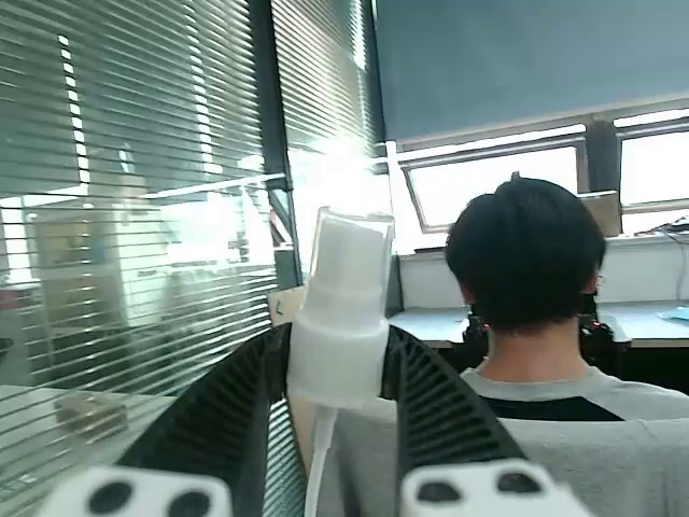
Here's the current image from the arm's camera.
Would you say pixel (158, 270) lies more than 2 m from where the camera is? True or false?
false
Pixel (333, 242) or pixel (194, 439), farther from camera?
pixel (333, 242)
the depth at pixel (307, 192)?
approximately 1.472 m
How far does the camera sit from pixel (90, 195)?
approximately 0.821 m
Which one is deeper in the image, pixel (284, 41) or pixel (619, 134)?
pixel (619, 134)
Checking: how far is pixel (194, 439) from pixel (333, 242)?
approximately 0.056 m
